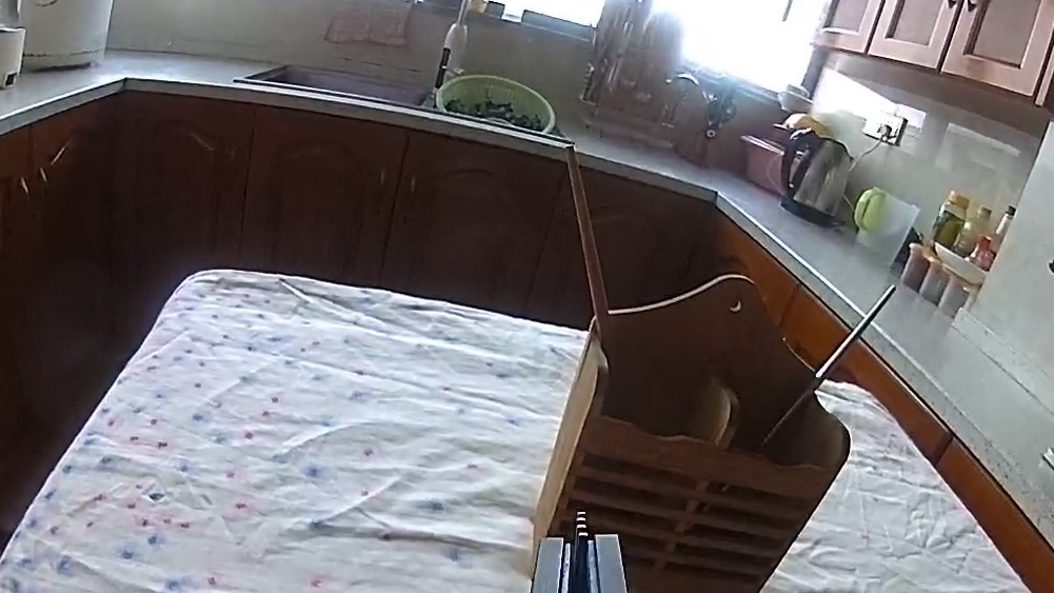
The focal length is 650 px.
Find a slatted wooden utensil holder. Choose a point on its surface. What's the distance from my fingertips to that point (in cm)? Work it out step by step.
Where the fingertips would meet: at (569, 559), depth: about 13.1 cm
Slatted wooden utensil holder: at (675, 398), depth: about 36.1 cm
Forward = object depth - fingertip depth = 36.1 - 13.1 = 23.0 cm
Right of the fingertips: about 5.9 cm
Down from the fingertips: about -3.0 cm
Distance = sqrt(forward^2 + right^2 + down^2) = sqrt(23.0^2 + 5.9^2 + (-3.0)^2) = 23.9 cm
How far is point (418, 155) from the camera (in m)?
1.299
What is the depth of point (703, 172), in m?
1.619
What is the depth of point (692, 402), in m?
0.359
